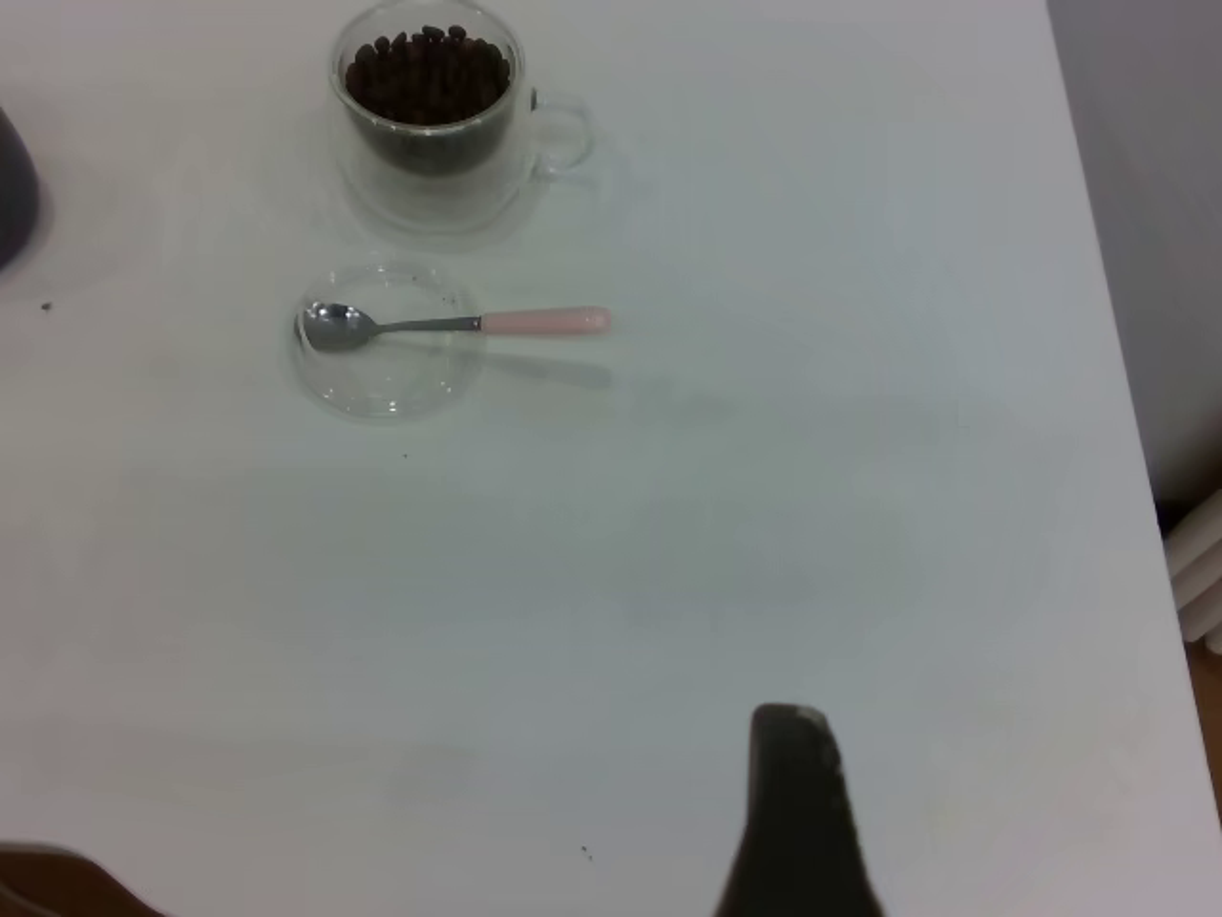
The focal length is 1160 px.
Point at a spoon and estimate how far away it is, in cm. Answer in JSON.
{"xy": [337, 325], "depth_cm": 54.2}
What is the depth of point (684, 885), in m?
0.44
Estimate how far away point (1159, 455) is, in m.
1.29
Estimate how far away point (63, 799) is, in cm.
43.6
